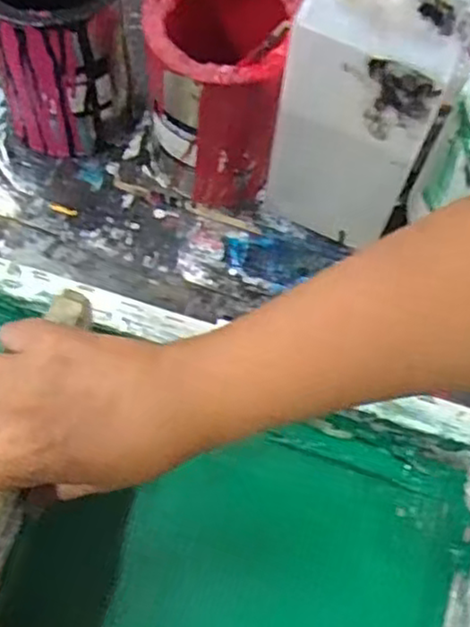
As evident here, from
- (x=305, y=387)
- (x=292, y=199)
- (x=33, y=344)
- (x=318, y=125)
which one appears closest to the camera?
(x=305, y=387)

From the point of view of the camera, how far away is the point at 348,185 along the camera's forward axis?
49.5cm

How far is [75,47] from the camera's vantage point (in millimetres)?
497

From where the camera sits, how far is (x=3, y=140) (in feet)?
1.976

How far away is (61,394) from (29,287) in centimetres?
16.8

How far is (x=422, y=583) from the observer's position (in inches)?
18.15

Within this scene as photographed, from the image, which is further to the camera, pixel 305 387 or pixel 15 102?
pixel 15 102

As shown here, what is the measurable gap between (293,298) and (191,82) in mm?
185

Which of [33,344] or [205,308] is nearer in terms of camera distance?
[33,344]

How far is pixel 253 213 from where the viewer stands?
568mm

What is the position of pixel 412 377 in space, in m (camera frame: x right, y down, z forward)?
(0.080, 0.029, 0.319)

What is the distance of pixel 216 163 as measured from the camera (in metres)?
0.520

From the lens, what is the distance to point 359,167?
0.473 meters

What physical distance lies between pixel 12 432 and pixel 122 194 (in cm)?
28.8

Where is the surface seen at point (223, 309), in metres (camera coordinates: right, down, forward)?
(-0.009, -0.003, 0.549)

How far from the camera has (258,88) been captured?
452 mm

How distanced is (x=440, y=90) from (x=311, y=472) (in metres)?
0.255

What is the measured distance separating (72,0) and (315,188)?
0.750 feet

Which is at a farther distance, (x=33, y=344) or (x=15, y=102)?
(x=15, y=102)

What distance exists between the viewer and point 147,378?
358mm

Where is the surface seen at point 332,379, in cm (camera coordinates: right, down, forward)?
(4.5, 3.1, 33.0)

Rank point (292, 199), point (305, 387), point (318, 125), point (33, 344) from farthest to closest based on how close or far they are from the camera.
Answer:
point (292, 199)
point (318, 125)
point (33, 344)
point (305, 387)

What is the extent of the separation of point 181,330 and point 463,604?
25.4 centimetres
